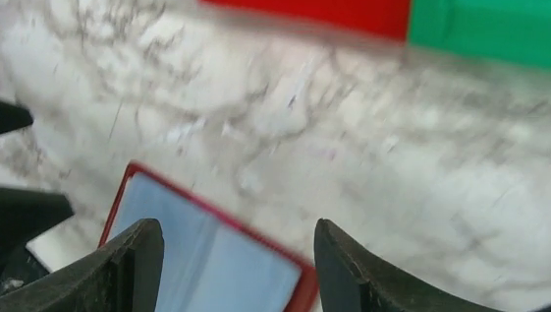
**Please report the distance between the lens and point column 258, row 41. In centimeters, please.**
about 26cm

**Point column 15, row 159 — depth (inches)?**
about 14in

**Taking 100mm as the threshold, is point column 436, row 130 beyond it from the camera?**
yes

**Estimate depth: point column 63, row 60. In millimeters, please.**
about 339mm

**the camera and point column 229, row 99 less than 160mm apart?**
no

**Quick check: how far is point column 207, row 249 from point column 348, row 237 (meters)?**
about 0.16m

